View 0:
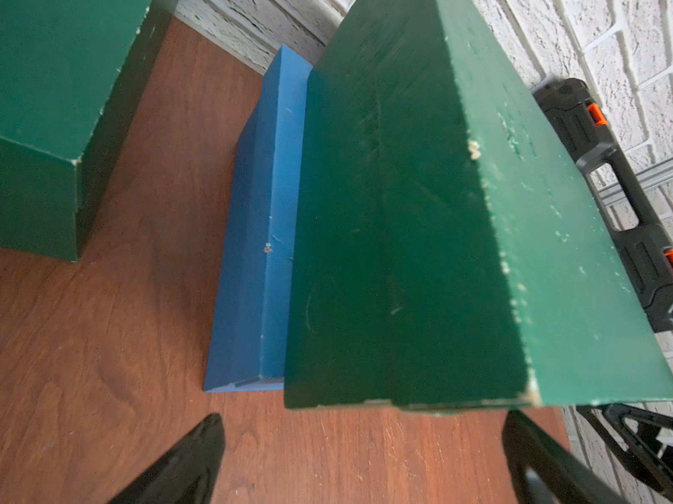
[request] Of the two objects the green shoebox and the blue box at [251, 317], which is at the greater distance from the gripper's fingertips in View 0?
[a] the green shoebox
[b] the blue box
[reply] [a] the green shoebox
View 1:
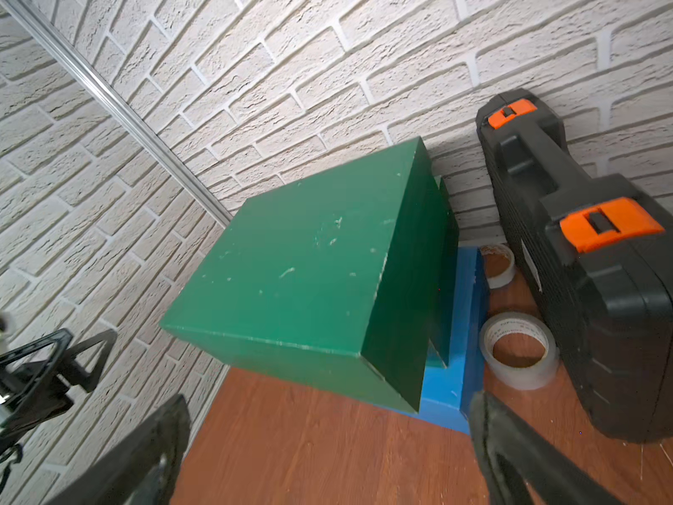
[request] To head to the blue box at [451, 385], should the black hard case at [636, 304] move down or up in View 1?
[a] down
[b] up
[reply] [a] down
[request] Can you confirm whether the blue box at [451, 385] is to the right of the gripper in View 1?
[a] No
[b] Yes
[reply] [b] Yes
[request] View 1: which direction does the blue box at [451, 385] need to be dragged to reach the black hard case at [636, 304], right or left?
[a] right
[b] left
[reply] [a] right
